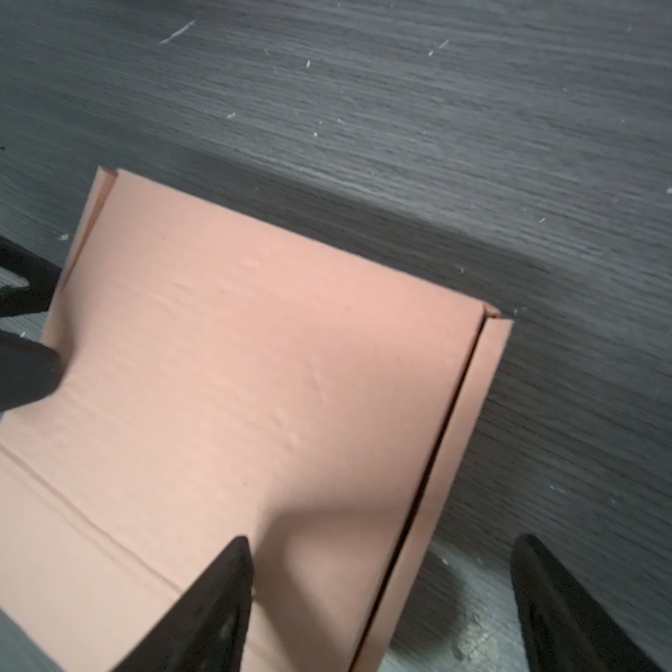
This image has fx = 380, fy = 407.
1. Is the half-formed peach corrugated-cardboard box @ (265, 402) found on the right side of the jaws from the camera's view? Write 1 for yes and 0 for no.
0
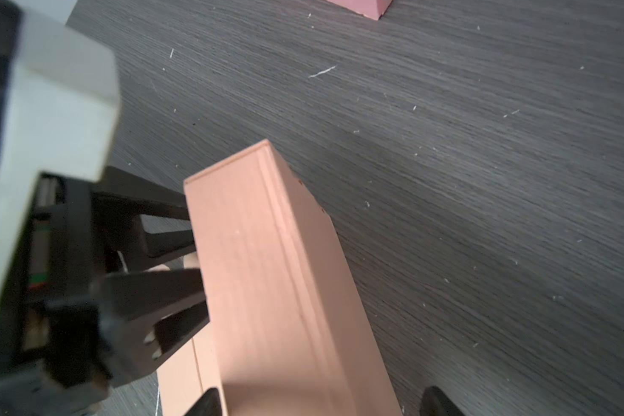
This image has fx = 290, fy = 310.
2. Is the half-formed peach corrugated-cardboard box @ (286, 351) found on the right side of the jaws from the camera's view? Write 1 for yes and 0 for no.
0
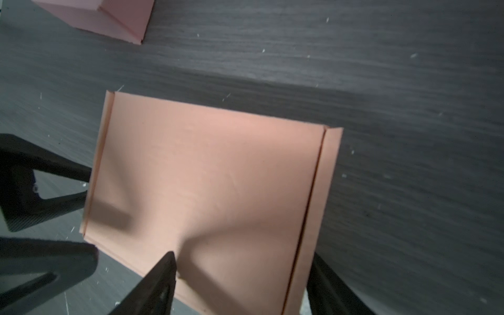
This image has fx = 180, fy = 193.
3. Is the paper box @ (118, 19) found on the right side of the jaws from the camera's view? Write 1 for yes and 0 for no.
0
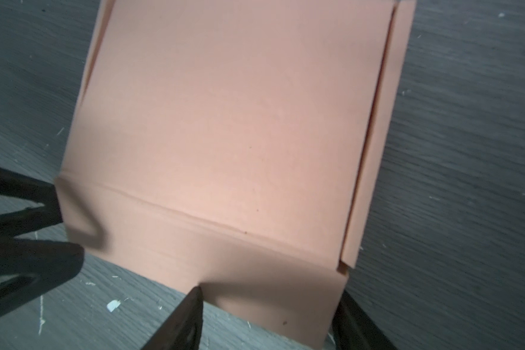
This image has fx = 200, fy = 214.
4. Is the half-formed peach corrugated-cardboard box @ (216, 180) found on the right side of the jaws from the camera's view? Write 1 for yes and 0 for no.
0
